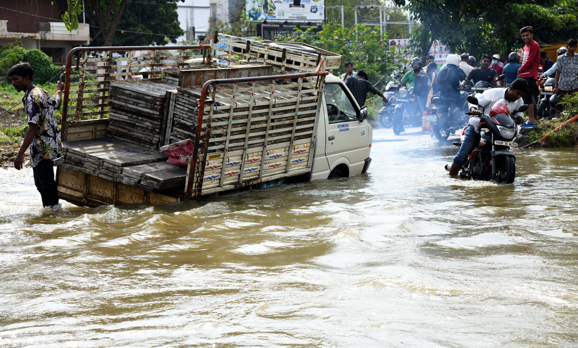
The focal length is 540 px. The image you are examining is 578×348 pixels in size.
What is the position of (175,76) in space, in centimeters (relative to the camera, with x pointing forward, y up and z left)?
(773, 140, 163)

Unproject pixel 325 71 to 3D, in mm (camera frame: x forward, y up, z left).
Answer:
(7035, 1343, -476)

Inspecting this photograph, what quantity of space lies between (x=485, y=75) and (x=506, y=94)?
267 inches

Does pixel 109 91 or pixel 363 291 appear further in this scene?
pixel 109 91

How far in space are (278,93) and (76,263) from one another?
3267mm

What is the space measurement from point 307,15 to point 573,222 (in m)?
40.6

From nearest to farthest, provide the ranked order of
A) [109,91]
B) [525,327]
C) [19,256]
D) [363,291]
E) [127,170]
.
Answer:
[525,327] → [363,291] → [19,256] → [127,170] → [109,91]

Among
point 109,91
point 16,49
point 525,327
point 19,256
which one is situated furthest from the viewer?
point 16,49

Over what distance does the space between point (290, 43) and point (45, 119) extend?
421 centimetres

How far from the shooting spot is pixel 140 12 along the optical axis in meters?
38.0

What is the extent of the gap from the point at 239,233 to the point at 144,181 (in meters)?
1.22

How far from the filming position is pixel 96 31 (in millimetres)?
37938

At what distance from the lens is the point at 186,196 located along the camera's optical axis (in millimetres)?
5914

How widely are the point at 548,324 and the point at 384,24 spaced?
4891 cm

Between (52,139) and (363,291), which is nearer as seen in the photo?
(363,291)

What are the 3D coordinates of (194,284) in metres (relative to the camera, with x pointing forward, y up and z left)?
(3.82, -0.79, 0.67)

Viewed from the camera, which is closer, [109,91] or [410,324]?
[410,324]

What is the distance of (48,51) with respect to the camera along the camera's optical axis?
1444 inches

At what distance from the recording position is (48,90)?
786 inches

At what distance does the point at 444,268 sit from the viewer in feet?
13.5

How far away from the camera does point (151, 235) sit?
17.1ft

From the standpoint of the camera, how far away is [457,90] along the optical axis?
42.4 ft

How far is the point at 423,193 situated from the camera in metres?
7.32
